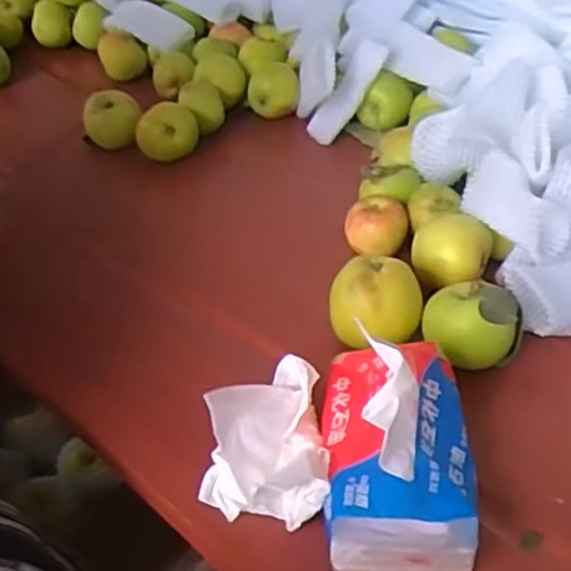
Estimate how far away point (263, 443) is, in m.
0.47
